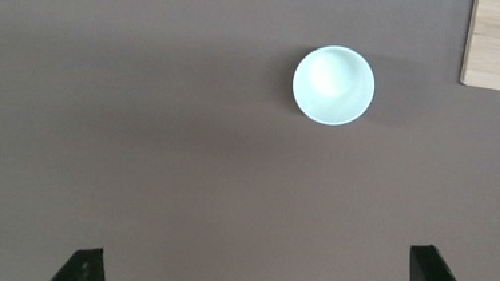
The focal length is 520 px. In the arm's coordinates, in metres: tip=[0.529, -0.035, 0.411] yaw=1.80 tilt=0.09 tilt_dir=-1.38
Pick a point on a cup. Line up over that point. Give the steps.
Cup: at (334, 80)
Going straight down, the gripper lands at: (309, 82)
Gap right in the picture: about 0.027 m
Gap up in the picture: about 0.001 m
Picture right, in the arm's axes = (cos(yaw), sin(yaw)) = (cos(1.80), sin(1.80)) = (-0.227, 0.974)
Picture up, in the arm's axes = (-sin(yaw), cos(yaw)) = (-0.974, -0.227)
Move = gap right * picture right + gap up * picture up = 0.027 * (-0.227, 0.974) + 0.001 * (-0.974, -0.227) = (-0.007, 0.026) m
New position = tip + move = (0.529, -0.035) + (-0.007, 0.026) = (0.522, -0.009) m
Distance to move = sqrt((-0.007)^2 + 0.026^2) = 0.027 m
Already lined up (within 0.02 m)? 0.027 >= 0.02, so no
